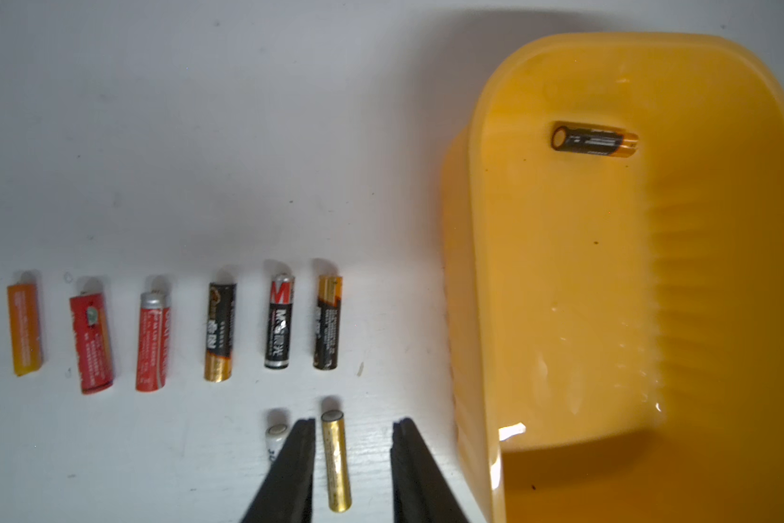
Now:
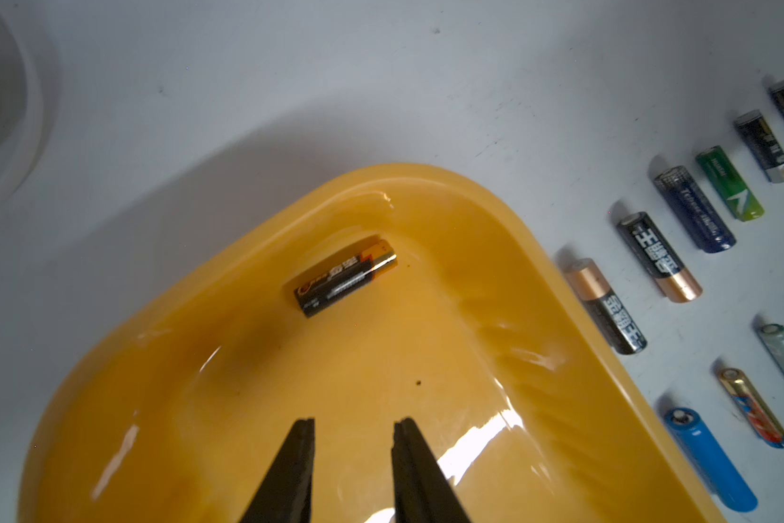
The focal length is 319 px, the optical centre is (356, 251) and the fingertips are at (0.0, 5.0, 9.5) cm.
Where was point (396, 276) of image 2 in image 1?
[617, 167]
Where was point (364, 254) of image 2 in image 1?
[618, 132]
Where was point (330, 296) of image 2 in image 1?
[586, 142]
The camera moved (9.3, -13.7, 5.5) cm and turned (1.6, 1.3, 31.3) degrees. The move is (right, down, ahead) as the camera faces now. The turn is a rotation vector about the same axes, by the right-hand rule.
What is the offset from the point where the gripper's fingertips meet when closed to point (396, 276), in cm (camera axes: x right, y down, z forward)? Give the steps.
Same point in image 1: (617, 167)
Lens distortion: small
With the camera's turn undone = (617, 167) rotated by (-1.6, -1.3, -31.3) degrees = (526, 60)
Parallax in y = 60 − 276 = -216 px
Pixels from centre = 60 − 251 = -191 px
Depth = (focal length × move down − pixels from centre × move ahead) / parallax = (319 × (-13.7) − (-191) × 5.5) / (-216) = (-4370.3 − (-1050.5)) / (-216) = -3319.8 / (-216) = 15.4 cm
Right of the camera = (x − centre x) × depth / focal length = (396 − 356) × 15.4 / 319 = 1.9 cm
Down from the camera = (y − centre y) × depth / focal length = (276 − 251) × 15.4 / 319 = 1.2 cm
From the fingertips = (right, down, depth) − fingertips = (1.9, 1.2, 15.4) − (0.0, 5.0, 9.5) = (1.9, -3.8, 5.9) cm
Between the fingers? no
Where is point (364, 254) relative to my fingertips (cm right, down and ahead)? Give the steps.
Same point in image 1: (618, 132)
Lens distortion: small
With the camera's turn undone = (618, 132) rotated by (-1.6, -1.3, -31.3) degrees = (509, 31)
Parallax in y = 31 − 254 = -223 px
Pixels from centre = 31 − 251 = -220 px
Depth = (focal length × move down − pixels from centre × move ahead) / parallax = (319 × (-13.7) − (-220) × 5.5) / (-223) = (-4370.3 − (-1210)) / (-223) = -3160.3 / (-223) = 14.2 cm
Right of the camera = (x − centre x) × depth / focal length = (364 − 356) × 14.2 / 319 = 0.4 cm
Down from the camera = (y − centre y) × depth / focal length = (254 − 251) × 14.2 / 319 = 0.1 cm
From the fingertips = (right, down, depth) − fingertips = (0.4, 0.1, 14.2) − (0.0, 5.0, 9.5) = (0.4, -4.9, 4.7) cm
Between the fingers? no
